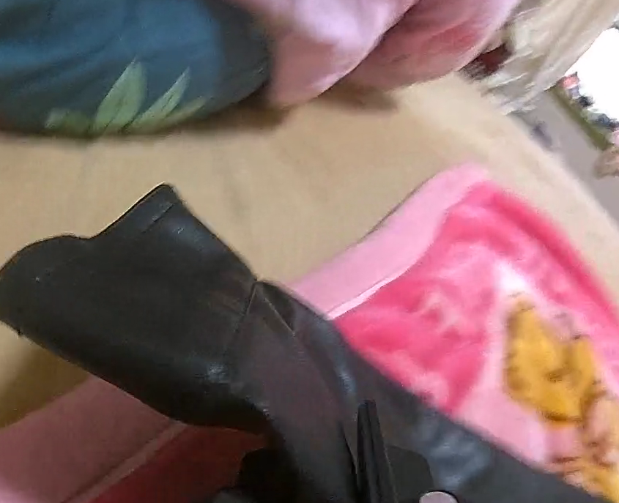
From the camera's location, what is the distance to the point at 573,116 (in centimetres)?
230.1

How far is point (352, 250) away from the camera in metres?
0.353

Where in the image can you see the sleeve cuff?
(158, 310)

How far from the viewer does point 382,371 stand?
0.247 metres

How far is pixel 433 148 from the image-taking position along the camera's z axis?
2.225 feet

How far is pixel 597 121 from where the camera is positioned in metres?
2.290

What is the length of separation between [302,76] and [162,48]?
13.7 centimetres

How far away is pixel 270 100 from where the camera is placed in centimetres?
41.1

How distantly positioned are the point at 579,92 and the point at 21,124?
3.010 meters

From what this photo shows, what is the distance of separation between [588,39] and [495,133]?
5.392 ft

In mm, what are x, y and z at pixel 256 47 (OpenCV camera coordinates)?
(-40, -154, 315)

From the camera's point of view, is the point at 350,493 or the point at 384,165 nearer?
the point at 350,493

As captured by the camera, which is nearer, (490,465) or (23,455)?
(23,455)

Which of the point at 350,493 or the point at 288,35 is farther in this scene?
the point at 288,35

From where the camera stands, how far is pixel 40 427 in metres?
0.145

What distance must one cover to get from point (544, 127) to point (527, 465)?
2585 mm

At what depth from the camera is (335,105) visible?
593 mm

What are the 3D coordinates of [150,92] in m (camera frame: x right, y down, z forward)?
(-0.107, -0.109, 0.279)
